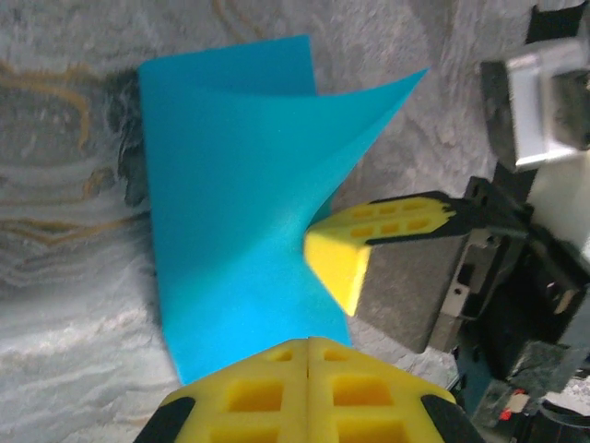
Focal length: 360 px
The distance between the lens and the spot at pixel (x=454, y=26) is 239 mm.
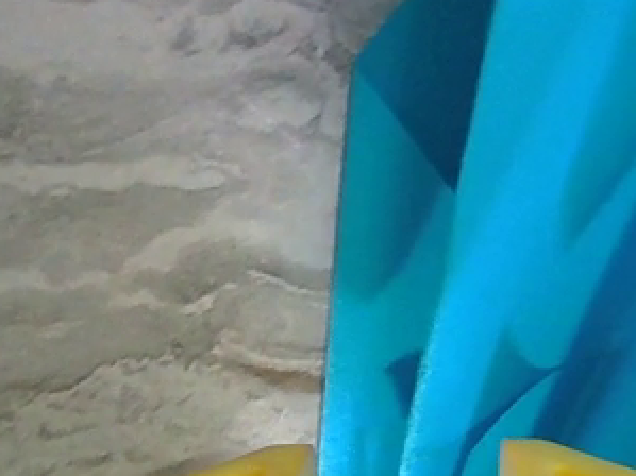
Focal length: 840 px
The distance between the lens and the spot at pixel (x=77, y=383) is 88 mm.
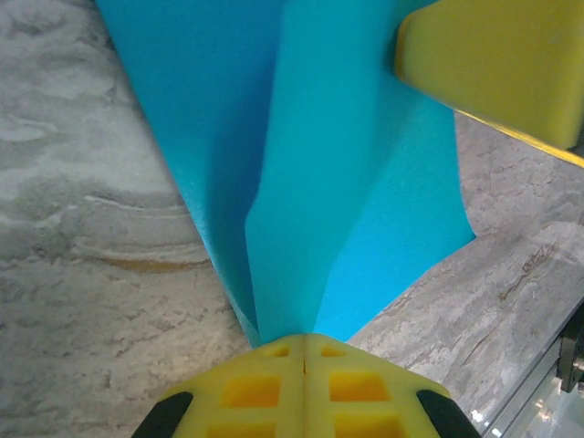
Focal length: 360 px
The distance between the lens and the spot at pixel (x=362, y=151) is 97 mm.
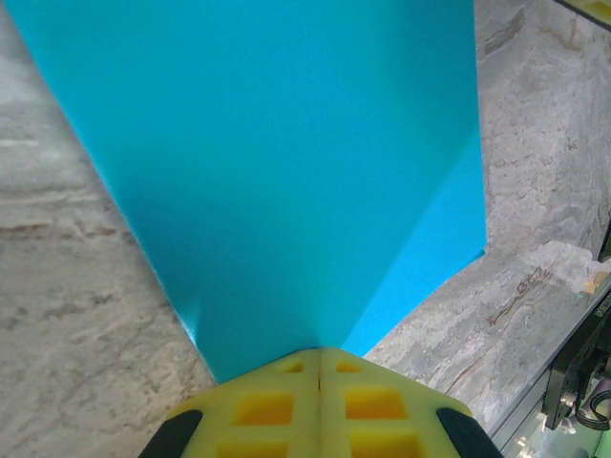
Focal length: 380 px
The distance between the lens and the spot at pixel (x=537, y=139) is 145 mm.
